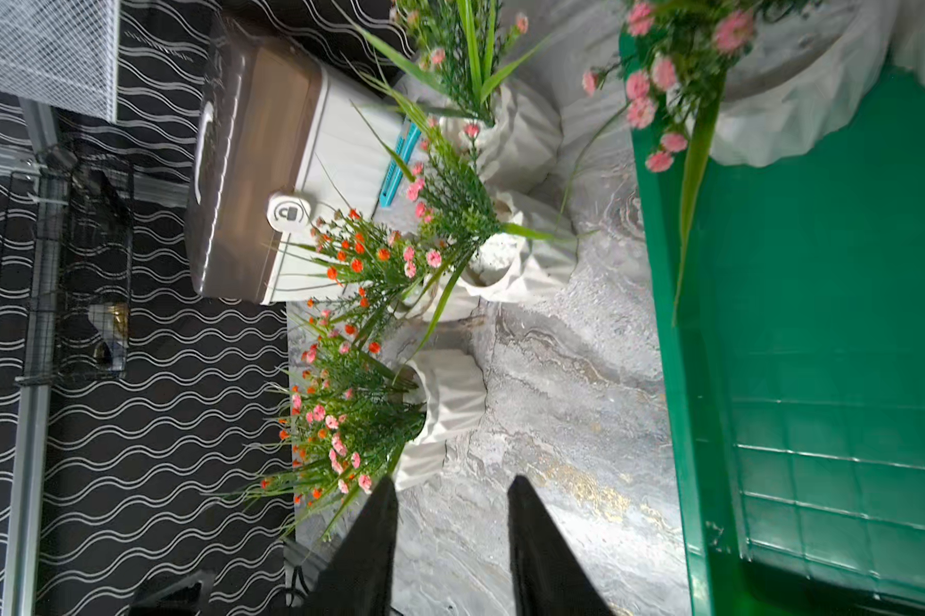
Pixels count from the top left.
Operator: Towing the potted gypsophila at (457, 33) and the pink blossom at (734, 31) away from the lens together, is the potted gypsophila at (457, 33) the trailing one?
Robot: no
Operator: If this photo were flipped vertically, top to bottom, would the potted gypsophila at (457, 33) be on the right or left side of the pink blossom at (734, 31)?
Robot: left
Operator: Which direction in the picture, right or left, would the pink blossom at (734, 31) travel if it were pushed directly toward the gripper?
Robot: left
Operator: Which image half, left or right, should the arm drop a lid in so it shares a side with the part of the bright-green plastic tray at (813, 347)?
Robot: right
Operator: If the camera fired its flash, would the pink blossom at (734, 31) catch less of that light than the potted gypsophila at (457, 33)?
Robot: no
